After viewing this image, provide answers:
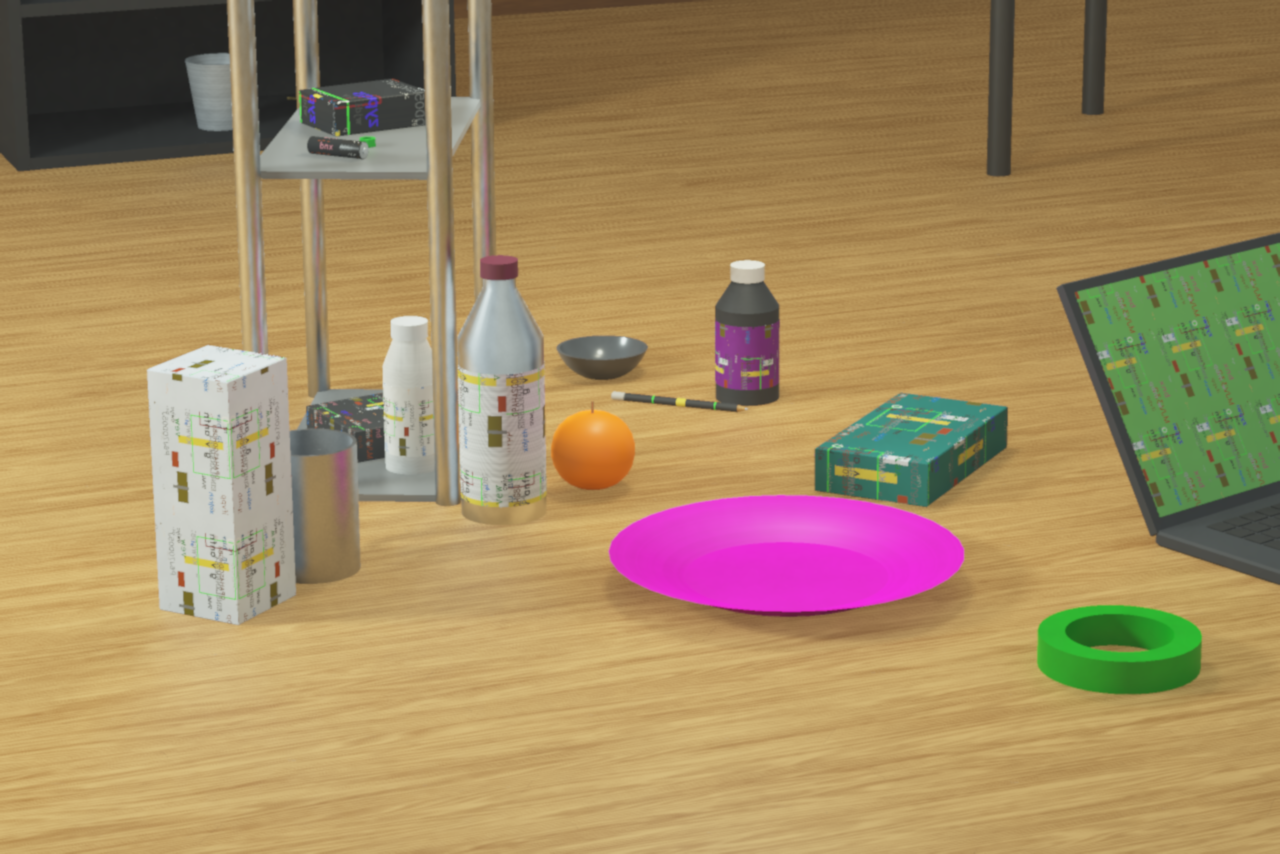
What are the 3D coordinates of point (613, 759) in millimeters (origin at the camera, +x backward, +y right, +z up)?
(-2159, -17, -217)

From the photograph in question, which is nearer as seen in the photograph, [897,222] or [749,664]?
[749,664]

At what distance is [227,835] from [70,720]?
0.758ft

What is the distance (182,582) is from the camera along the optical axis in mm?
2420

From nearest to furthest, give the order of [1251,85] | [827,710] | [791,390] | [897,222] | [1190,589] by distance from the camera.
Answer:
1. [827,710]
2. [1190,589]
3. [791,390]
4. [897,222]
5. [1251,85]

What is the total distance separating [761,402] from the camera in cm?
293.2

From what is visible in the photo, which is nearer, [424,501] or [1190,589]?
[1190,589]

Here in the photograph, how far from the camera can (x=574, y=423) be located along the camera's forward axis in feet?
8.797

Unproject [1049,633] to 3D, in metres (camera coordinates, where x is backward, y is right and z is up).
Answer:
(-2.308, 0.286, -0.144)

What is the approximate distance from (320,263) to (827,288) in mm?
615

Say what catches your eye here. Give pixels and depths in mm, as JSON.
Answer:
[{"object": "bowl", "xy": [602, 355], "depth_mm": 3057}, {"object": "box", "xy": [362, 107], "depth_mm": 2734}]

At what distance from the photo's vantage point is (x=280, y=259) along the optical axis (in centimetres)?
345.8

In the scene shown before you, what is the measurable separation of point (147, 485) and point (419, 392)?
9.37 inches

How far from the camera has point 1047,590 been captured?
246.4cm

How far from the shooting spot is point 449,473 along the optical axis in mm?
2658

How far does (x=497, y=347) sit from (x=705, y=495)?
0.755 feet

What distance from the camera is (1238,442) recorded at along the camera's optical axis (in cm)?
263.5

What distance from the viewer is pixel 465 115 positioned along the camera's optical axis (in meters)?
2.809
